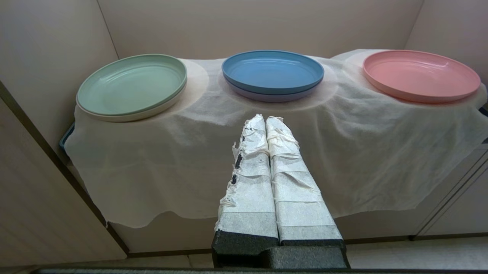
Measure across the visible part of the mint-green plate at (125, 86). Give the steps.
Physical span: about 19.4 cm
Edges: (76, 99), (186, 71)
Apparent span = sqrt((186 - 76)^2 + (99 - 71)^2) = 114 px
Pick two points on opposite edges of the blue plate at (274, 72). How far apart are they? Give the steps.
Physical span: about 19.4 cm
Edges: (223, 72), (323, 72)
Apparent span = 323 - 223 = 100 px
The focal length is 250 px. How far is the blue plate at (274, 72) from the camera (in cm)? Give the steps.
Distance = focal length * physical span / apparent span = 250 * 19.4 / 100 = 48.5 cm
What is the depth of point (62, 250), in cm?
63.8
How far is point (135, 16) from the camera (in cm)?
61.0
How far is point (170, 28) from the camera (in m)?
0.635
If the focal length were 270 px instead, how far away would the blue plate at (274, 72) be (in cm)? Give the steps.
Distance = focal length * physical span / apparent span = 270 * 19.4 / 100 = 52.4 cm
